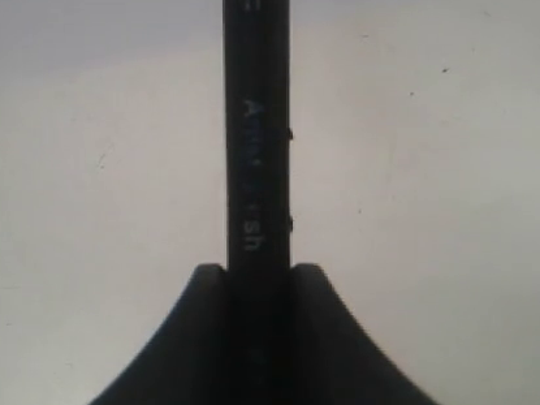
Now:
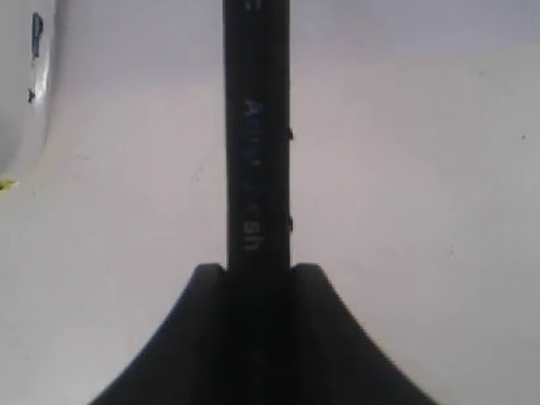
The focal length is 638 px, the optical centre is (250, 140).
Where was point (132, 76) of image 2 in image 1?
[16, 70]
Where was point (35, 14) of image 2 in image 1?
out of view
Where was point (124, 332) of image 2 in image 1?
[44, 328]
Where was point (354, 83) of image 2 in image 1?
hidden
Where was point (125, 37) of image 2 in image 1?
[4, 31]
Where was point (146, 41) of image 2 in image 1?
[26, 33]
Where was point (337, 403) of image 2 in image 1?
on the gripper
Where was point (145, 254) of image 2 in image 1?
[55, 247]
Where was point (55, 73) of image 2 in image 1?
out of view
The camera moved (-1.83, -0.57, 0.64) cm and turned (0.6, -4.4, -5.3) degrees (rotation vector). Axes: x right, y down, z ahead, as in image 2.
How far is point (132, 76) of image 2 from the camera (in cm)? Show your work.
Same point in image 1: (16, 70)
Lens distortion: small
With the camera's turn undone = (16, 70) rotated by (-0.6, 4.4, 5.3) degrees = (77, 60)
Parallax in x = 77 - 132 = -55 px
Pixels from centre = 77 - 250 = -173 px
Depth = (focal length * move right - pixels from centre * move ahead) / parallax = (638 * (-1.83) - (-173) * 0.64) / (-55) = (-1167.54 - (-110.72)) / (-55) = -1056.82 / (-55) = 19.2 cm
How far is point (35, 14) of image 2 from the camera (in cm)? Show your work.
Same point in image 1: out of view, so can't triangulate
Depth by eye ≈ 18.5 cm
